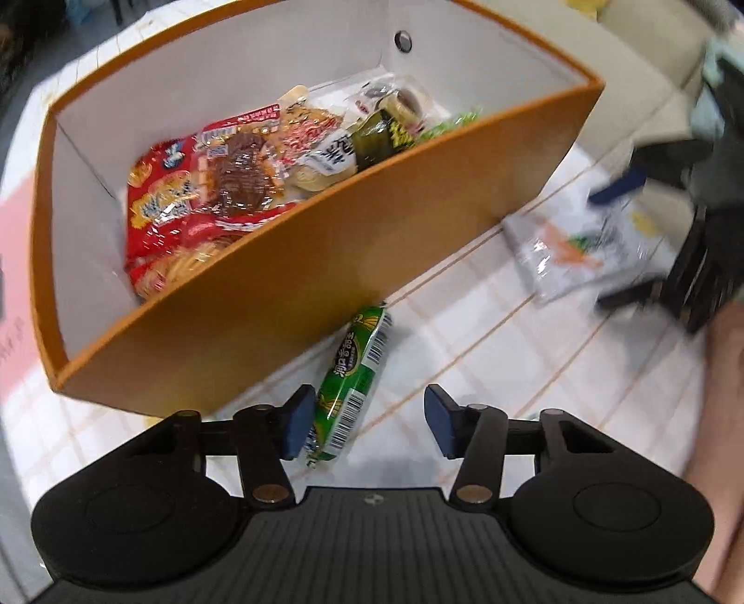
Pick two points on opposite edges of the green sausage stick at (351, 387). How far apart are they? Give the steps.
Physical span ≈ 2.2 cm
Endpoints: (325, 376), (367, 394)
Span in the image = sqrt((367 - 325)^2 + (394 - 376)^2) = 46 px
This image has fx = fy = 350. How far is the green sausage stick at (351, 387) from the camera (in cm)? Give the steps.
Distance = focal length * physical span / span in the image = 350 * 2.2 / 46 = 16.7 cm
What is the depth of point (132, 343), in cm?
8.0
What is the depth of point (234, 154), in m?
0.198
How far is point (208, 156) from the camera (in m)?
0.199
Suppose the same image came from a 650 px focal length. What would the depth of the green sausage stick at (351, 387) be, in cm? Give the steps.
Distance = focal length * physical span / span in the image = 650 * 2.2 / 46 = 31.1 cm
